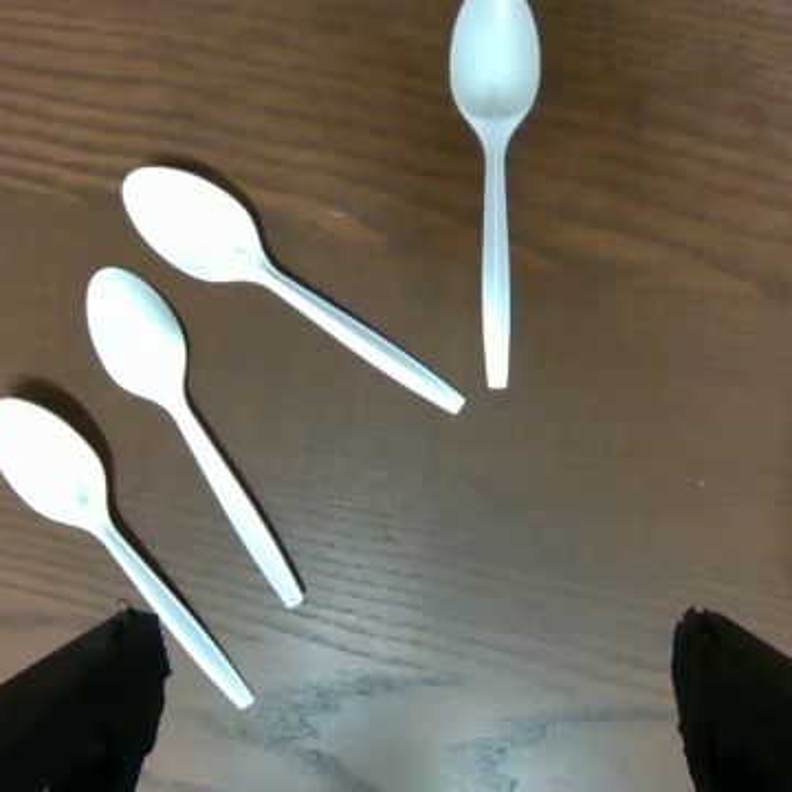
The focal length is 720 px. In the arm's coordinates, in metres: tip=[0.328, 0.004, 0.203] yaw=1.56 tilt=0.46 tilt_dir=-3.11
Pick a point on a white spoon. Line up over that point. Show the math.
White spoon: at (496, 51)
Where the gripper would land: (417, 477)
Error right in the image ≈ 0.030 m
Error up in the image ≈ 0.176 m
Image right, in the arm's axes = (cos(yaw), sin(yaw)) = (cos(1.56), sin(1.56)) = (0.011, 1.000)
Image up, in the arm's axes = (-sin(yaw), cos(yaw)) = (-1.000, 0.011)
Move = error right × image right + error up × image up = 0.030 × (0.011, 1.000) + 0.176 × (-1.000, 0.011) = (-0.176, 0.032) m
Goal = tip + move = (0.328, 0.004) + (-0.176, 0.032) = (0.152, 0.036) m
Length of the move = √((-0.176)² + 0.032²) = 0.179 m
Already lined up (within 0.02 m)? 0.179 ≥ 0.02, so no
